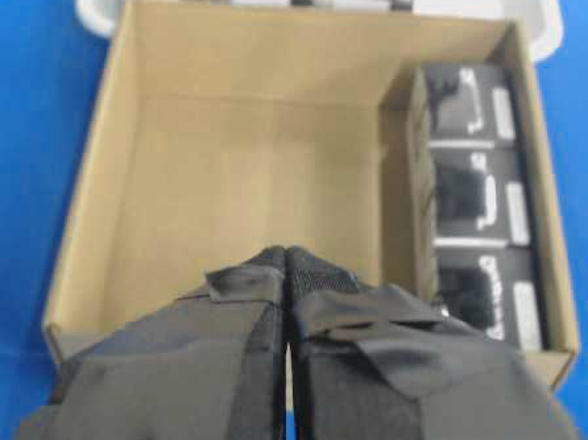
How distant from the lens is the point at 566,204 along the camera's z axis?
1.498ft

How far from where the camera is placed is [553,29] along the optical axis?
50.3cm

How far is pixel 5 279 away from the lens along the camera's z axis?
410 millimetres

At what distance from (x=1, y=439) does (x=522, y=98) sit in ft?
0.971

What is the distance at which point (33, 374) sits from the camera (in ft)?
1.249

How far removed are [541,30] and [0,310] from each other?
345mm

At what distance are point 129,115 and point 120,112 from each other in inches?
0.97

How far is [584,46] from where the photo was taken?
21.19 inches

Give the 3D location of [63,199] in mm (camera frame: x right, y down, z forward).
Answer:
(-121, -11, 443)

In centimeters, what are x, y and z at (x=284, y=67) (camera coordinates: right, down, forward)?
(-0.6, -8.7, 47.9)

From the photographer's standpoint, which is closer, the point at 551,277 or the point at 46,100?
the point at 551,277

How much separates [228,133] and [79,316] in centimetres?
15.4

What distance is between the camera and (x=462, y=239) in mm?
383

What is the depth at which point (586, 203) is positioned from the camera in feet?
1.501

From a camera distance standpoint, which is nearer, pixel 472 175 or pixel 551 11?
pixel 472 175

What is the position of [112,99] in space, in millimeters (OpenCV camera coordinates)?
(-90, -60, 414)

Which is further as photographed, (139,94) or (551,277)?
(139,94)

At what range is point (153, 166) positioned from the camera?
1.511ft

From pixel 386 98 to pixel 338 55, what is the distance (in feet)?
0.137

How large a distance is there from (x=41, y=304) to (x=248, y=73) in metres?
0.176

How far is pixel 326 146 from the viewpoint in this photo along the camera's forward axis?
47.4 cm
